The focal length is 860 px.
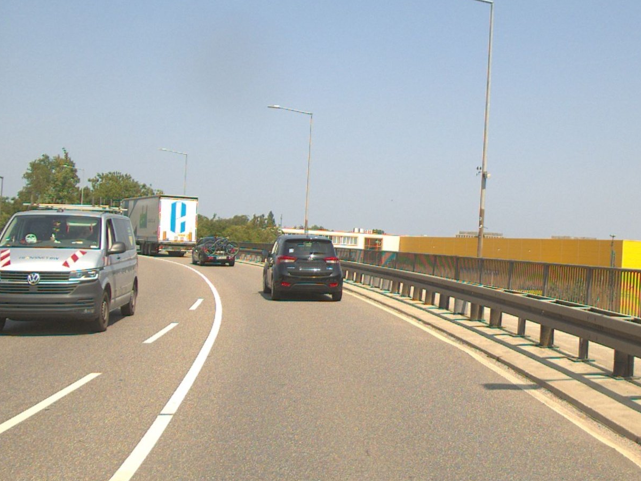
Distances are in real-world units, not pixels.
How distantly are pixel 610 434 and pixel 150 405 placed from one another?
12.9ft

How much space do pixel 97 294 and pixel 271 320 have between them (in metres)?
3.33

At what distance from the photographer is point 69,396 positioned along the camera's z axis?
8.20 m

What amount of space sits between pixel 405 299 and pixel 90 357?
35.6ft

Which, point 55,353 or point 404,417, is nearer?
point 404,417

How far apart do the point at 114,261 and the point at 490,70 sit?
589 inches

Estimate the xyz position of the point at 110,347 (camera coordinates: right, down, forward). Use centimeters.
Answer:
(-286, 140, 1200)

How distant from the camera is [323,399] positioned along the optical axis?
8077 millimetres

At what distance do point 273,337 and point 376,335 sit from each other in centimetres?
161

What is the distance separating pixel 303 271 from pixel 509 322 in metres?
7.09

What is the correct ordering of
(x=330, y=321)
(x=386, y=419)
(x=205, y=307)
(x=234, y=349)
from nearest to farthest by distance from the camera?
1. (x=386, y=419)
2. (x=234, y=349)
3. (x=330, y=321)
4. (x=205, y=307)

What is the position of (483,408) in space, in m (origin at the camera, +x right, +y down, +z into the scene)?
(1.46, 1.44, 7.64)

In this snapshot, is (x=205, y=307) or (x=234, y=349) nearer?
(x=234, y=349)

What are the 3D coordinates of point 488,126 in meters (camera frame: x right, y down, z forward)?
(5.09, -3.31, 25.89)

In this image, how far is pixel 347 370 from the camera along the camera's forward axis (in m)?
9.80

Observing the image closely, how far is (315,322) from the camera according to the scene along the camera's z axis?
51.3 feet

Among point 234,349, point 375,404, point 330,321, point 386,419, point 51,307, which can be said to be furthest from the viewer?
point 330,321

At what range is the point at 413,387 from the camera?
8934mm

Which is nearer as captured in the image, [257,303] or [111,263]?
[111,263]

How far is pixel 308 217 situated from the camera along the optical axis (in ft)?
168

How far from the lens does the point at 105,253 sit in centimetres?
1470

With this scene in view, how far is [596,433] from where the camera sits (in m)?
6.61

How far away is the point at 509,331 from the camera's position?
1326cm
